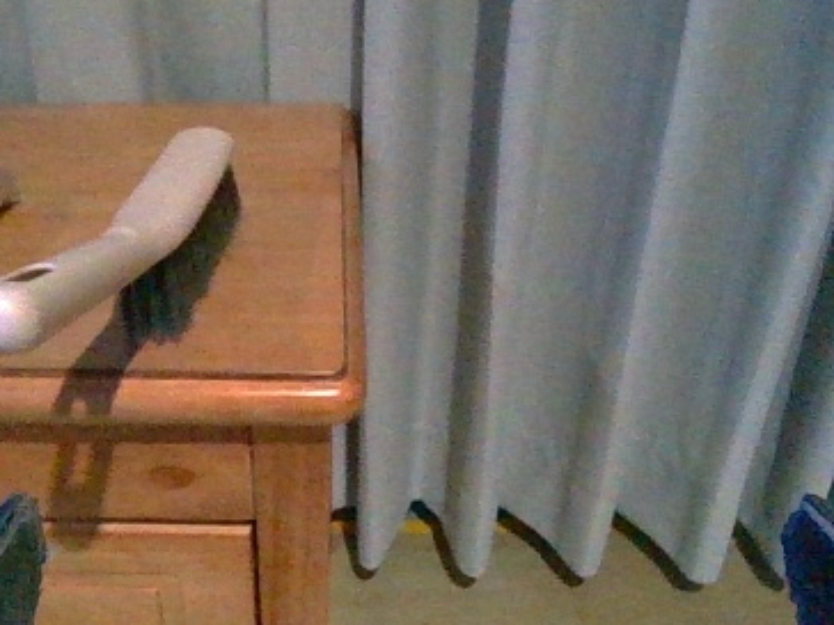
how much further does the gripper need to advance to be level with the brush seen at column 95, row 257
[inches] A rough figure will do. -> ~10 in.
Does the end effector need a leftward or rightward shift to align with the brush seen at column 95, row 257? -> Left.
